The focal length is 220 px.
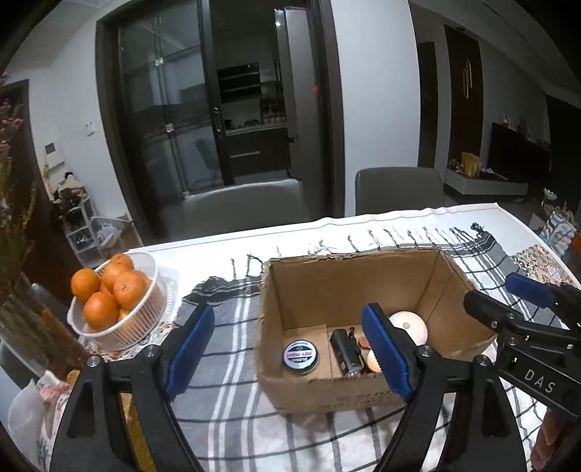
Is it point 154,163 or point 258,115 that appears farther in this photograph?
point 258,115

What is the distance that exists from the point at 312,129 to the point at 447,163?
197.0cm

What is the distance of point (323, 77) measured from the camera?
42.43 inches

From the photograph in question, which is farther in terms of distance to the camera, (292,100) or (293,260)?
(292,100)

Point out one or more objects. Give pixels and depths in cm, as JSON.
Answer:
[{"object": "checked cloth", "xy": [225, 327], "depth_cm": 35.8}, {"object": "round tin", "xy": [300, 358], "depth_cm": 27.3}, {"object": "cardboard box", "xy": [320, 392], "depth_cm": 15.9}, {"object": "black torch", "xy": [347, 352], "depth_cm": 26.6}]

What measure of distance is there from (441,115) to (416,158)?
1531 millimetres

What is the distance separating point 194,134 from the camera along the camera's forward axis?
1217 millimetres

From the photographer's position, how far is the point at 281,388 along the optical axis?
0.155 metres

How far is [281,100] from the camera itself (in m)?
2.832

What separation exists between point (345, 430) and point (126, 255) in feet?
1.823

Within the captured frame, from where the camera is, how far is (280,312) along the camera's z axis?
31.1 cm

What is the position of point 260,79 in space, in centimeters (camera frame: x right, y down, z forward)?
(-39.9, -241.6, 254.8)

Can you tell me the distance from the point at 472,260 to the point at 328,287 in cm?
41.9

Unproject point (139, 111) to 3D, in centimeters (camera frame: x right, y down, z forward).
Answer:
(-99.5, -90.9, 104.1)

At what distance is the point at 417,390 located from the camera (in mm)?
56

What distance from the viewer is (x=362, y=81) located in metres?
1.015

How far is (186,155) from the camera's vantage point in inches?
50.89
